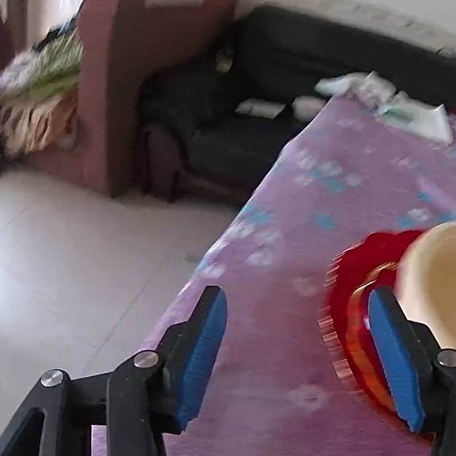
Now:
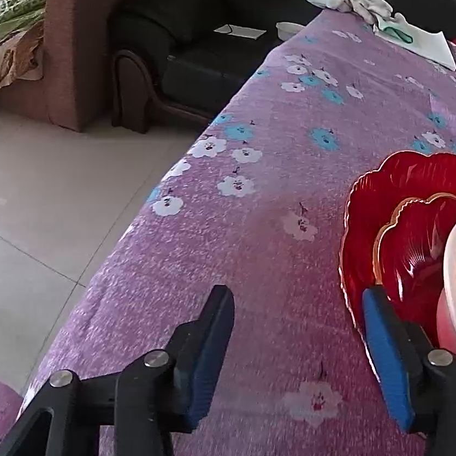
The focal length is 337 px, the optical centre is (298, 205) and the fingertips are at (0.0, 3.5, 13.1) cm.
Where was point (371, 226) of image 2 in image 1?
[351, 285]
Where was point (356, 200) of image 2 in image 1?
[342, 266]
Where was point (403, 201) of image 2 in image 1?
[379, 266]
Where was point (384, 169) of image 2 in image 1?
[364, 244]
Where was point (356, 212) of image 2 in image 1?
[341, 274]
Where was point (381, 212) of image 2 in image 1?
[360, 275]
